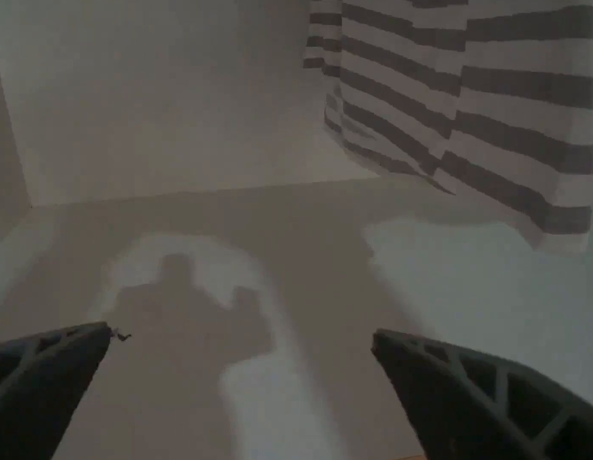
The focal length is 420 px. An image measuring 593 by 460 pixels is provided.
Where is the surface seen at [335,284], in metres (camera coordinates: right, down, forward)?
(0.044, 0.058, 0.451)

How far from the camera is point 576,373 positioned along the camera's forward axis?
328 mm

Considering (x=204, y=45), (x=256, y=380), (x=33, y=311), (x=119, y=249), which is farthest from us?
(x=204, y=45)

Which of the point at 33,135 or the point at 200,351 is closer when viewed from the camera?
the point at 200,351

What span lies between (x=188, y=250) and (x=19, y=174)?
340 millimetres

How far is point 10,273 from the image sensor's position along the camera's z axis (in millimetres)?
454

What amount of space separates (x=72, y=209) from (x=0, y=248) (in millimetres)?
142

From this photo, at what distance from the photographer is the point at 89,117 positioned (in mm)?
600

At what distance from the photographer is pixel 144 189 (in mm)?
670

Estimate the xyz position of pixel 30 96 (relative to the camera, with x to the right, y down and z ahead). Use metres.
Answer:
(-0.403, -0.204, 0.564)

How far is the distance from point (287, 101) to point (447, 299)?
0.396 m

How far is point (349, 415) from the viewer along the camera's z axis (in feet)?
0.974

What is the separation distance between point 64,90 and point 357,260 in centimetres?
49.4

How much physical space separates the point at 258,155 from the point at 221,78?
5.53 inches

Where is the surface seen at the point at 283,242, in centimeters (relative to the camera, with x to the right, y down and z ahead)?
(-1.4, 1.7, 53.2)

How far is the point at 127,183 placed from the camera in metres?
0.660

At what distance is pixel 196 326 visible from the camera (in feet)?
1.246

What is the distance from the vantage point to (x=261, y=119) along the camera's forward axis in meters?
0.664

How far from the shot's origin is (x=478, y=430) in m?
0.075

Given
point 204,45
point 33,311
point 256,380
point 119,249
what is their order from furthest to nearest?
point 204,45 > point 119,249 > point 33,311 > point 256,380

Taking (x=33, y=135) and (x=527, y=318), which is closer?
(x=527, y=318)

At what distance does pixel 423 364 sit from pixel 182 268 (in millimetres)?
413

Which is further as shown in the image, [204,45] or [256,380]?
[204,45]
